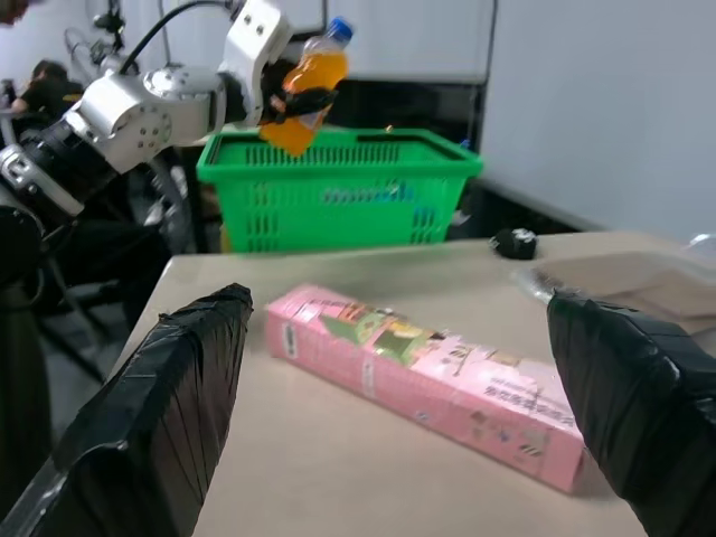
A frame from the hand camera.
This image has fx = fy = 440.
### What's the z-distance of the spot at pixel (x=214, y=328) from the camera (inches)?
The camera is 3.2in from the spot at pixel (x=214, y=328).

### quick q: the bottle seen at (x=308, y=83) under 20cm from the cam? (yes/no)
No.

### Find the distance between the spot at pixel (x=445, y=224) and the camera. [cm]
Estimated at 68.5cm.

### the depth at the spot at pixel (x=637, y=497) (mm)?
About 69mm from the camera.

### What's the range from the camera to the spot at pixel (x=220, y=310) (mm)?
It's about 88mm away.

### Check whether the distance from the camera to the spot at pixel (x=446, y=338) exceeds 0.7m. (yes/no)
No.

